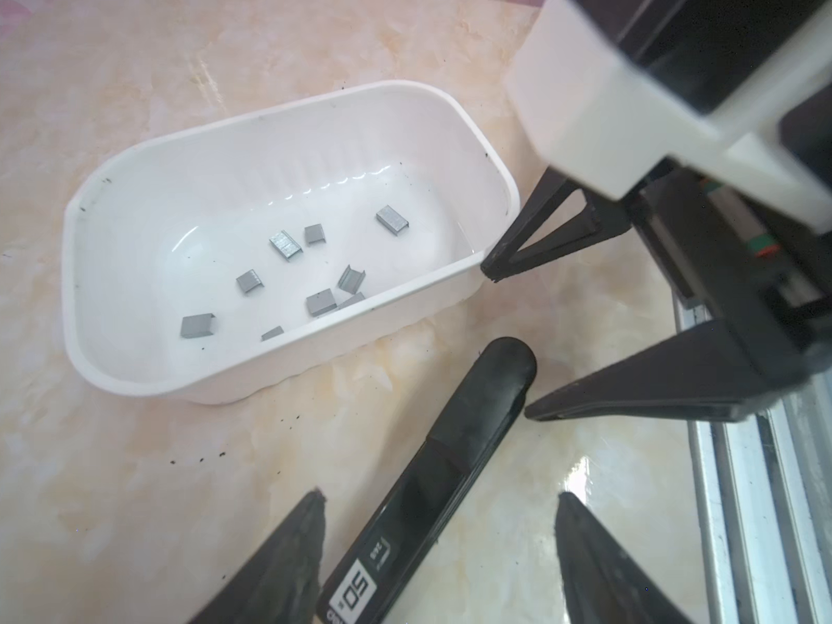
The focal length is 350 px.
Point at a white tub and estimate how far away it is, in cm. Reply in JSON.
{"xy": [174, 217], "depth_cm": 24.9}
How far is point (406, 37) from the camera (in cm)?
40.6
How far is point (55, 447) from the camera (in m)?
0.202
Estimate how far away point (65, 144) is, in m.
0.314
